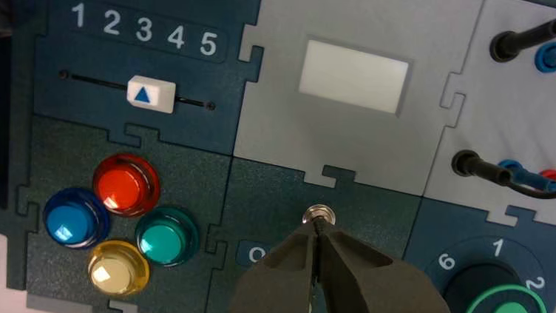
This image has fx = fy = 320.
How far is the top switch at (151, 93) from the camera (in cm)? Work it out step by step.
True size ≈ 1.3 cm
Endpoints: (148, 108), (154, 79)
Apparent size = √((154 − 148)² + (108 − 79)²) = 30 px
Distance = focal length × true size ÷ apparent size = 320 × 1.3 ÷ 30 = 13.9 cm
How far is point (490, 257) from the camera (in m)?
0.172
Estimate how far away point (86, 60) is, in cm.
14.8
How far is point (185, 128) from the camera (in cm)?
15.6
